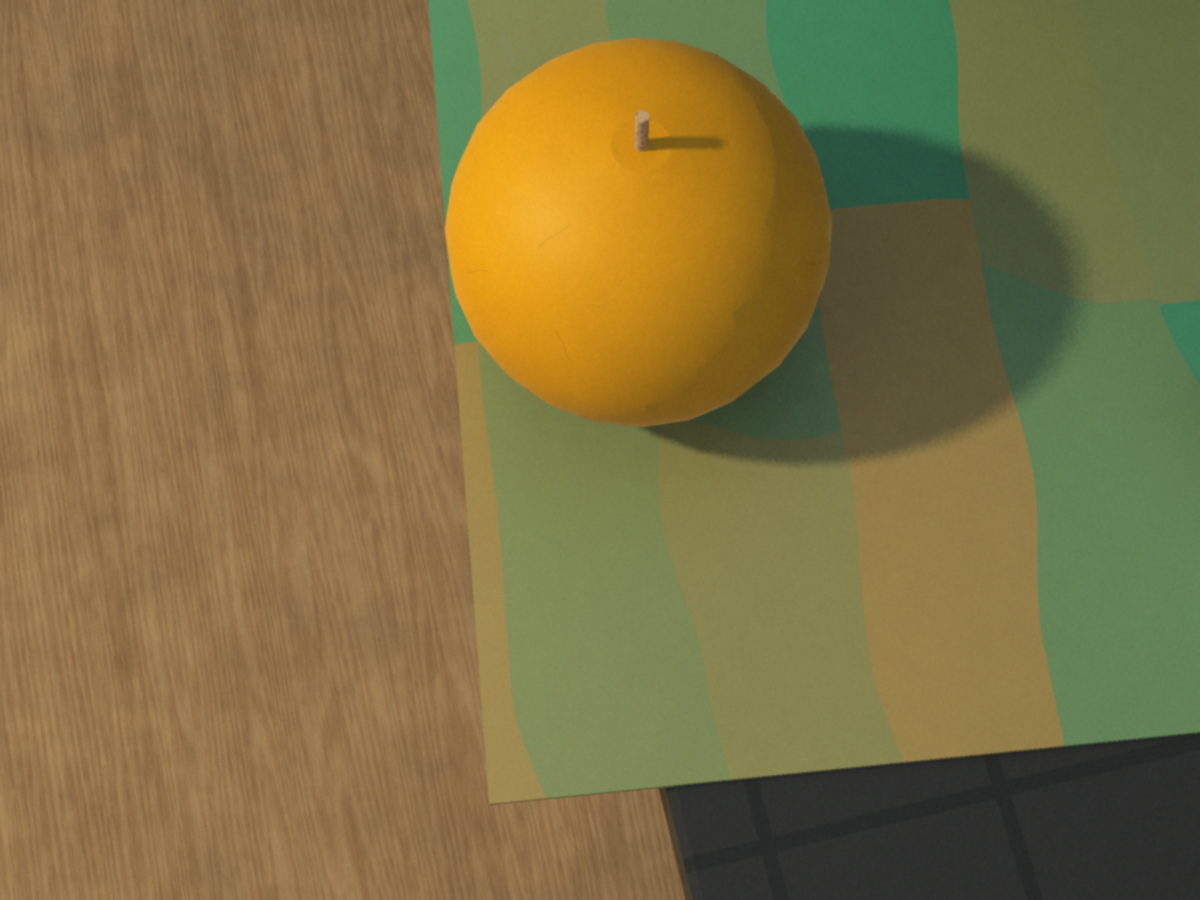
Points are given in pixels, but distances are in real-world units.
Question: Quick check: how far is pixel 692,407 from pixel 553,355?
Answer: about 0.031 meters

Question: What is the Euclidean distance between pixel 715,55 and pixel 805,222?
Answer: about 0.039 meters

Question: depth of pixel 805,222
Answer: about 0.311 meters

